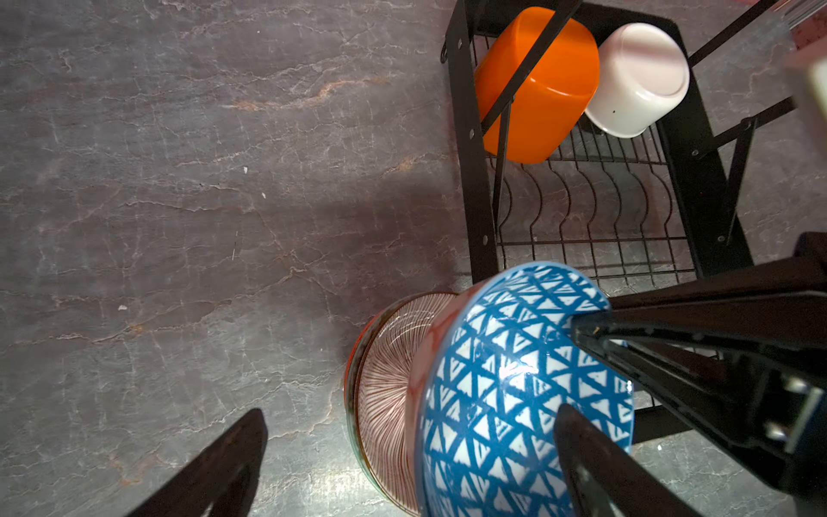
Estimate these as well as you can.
[request] Please report the left/right offset of the dish rack near (624, 209) from the gripper.
[reply] Right by 9.6 in.
[request] Would the dish rack near (624, 209) remain out ahead of the end effector after it moves 5 in forward? Write 1 for yes and 0 for no.
[reply] 1
[request] Would the jaws have to travel up or down in the wrist-cam image to be aimed directly at the white bowl near (644, 69)?
[reply] Up.
[request] Sideways distance, fingertips to the white bowl near (644, 69)?
[reply] Right by 9.6 in.
[request] How far must the end effector move forward until its tips are level with the white bowl near (644, 69)?
[reply] 11.4 in.
